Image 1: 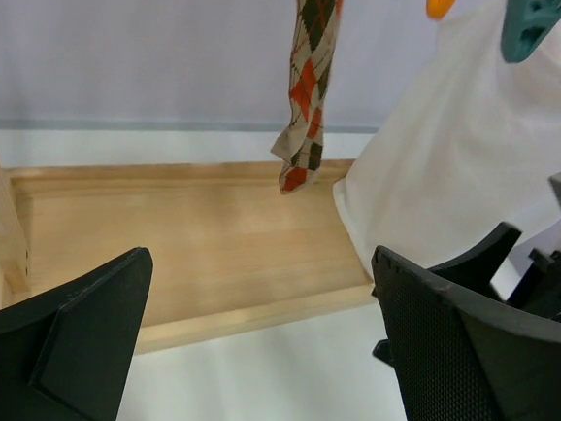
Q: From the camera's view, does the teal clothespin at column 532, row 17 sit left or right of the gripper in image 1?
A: right
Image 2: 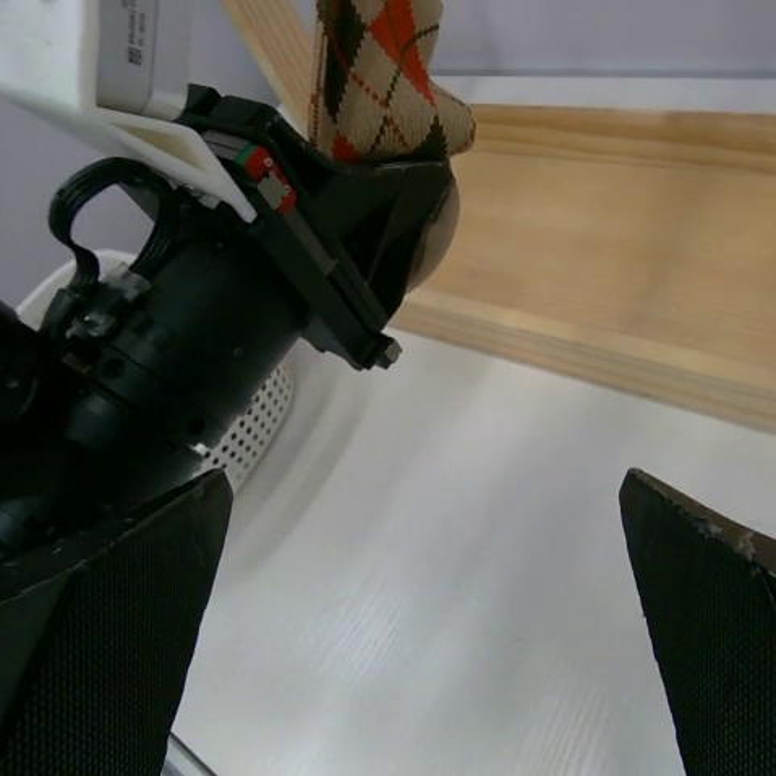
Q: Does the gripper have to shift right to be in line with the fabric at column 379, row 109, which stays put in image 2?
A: No
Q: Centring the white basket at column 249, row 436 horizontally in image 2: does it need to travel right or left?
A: right
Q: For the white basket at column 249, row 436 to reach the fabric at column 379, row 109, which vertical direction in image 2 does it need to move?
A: up
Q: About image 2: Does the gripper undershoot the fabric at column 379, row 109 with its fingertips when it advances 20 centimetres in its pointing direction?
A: No
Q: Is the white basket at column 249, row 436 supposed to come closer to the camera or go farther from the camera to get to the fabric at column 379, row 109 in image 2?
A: closer
